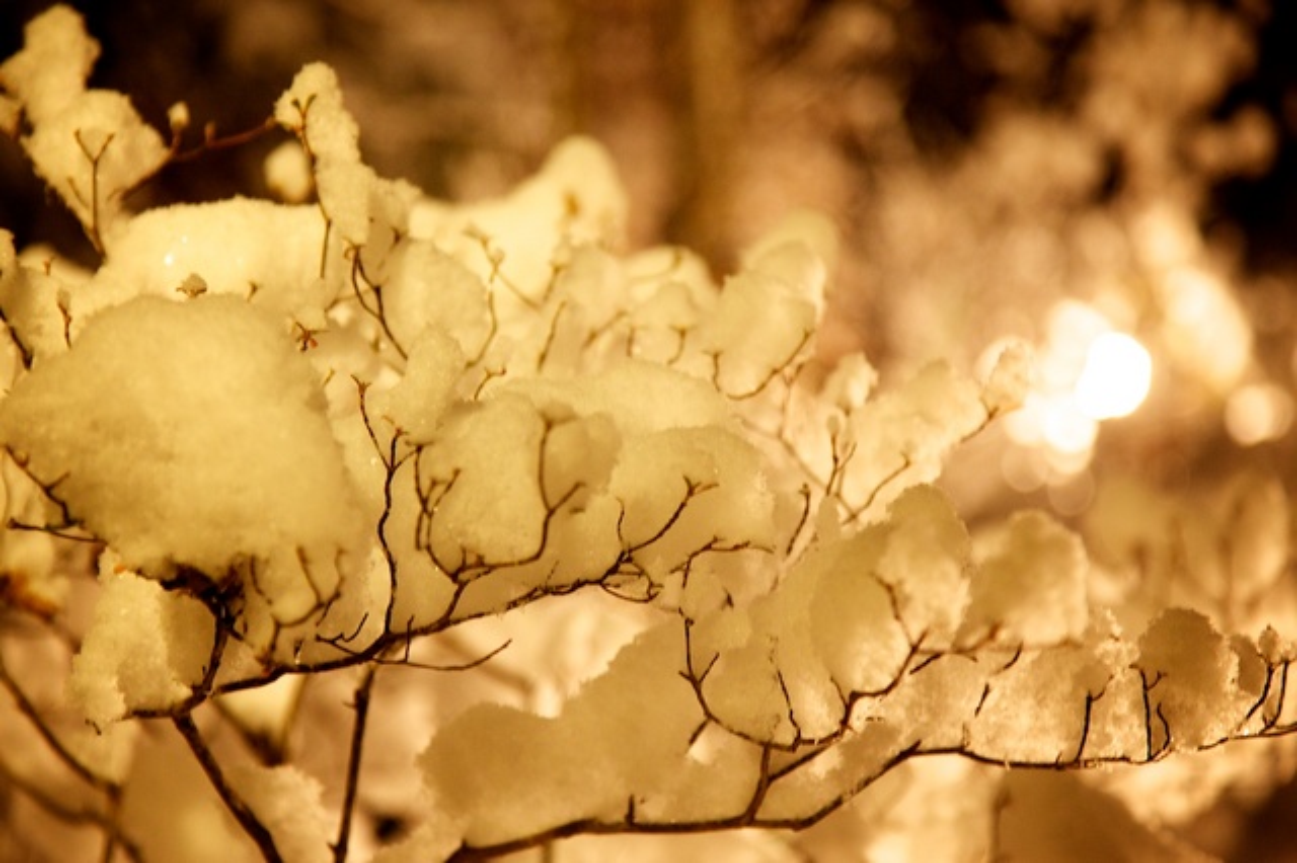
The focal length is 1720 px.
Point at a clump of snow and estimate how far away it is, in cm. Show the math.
Position in the image: (566, 748)
Edge pixels: (436, 807), (692, 693)
Span in the image = √((692 − 436)² + (807 − 693)²) = 280 px
Actual span ≈ 11.0 cm
Depth = focal length × actual span / span in the image = 1720 × 11.0 / 280 = 67.6 cm
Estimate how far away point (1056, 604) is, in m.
0.59
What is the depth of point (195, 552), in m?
0.58
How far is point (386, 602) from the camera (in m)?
0.64
